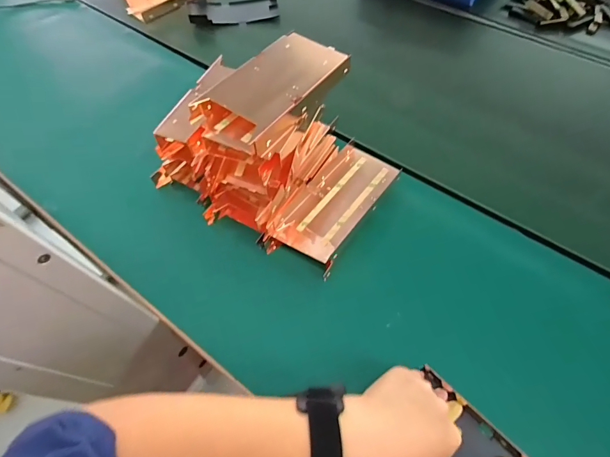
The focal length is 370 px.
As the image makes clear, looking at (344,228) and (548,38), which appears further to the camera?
(548,38)

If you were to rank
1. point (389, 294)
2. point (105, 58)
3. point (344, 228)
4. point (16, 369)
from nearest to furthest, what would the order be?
1. point (16, 369)
2. point (344, 228)
3. point (389, 294)
4. point (105, 58)

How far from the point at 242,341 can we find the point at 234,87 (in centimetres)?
28.0

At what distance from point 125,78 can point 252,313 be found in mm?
482

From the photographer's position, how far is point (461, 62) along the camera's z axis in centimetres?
68.6

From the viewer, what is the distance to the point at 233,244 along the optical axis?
47.2 centimetres

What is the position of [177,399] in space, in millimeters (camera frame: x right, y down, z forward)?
(-90, 122, 279)

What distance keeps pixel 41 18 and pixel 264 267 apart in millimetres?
710

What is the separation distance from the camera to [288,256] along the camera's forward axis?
45.7cm

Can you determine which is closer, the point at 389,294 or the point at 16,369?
the point at 16,369

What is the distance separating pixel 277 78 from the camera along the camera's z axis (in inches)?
15.20

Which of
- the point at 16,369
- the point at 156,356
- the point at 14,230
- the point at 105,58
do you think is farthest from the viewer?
the point at 105,58

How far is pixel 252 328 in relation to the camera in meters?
0.441

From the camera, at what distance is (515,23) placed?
0.652 metres

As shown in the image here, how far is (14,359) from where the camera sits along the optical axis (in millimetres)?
303

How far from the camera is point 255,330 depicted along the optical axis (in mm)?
440

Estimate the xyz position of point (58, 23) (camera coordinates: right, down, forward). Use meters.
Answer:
(-0.470, -0.395, 0.729)

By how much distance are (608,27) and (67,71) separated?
954 mm

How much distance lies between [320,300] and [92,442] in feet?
0.850

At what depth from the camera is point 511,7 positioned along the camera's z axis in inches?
25.78

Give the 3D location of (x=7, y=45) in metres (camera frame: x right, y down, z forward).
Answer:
(-0.516, -0.323, 0.672)

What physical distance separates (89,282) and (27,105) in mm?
445

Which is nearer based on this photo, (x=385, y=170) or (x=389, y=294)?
(x=385, y=170)
